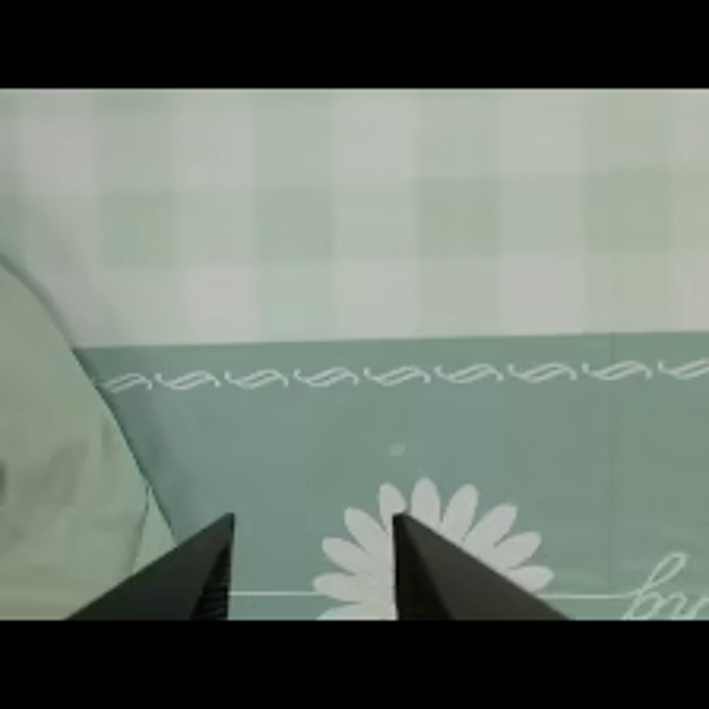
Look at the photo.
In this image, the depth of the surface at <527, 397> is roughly 359 millimetres.
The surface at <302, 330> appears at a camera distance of 367 millimetres.
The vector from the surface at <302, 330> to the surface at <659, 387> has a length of 177 millimetres.
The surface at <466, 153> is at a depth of 354 millimetres.
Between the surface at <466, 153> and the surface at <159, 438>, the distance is 210 millimetres.
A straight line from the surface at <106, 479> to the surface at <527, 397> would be 220 millimetres long.
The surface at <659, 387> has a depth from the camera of 354 millimetres.
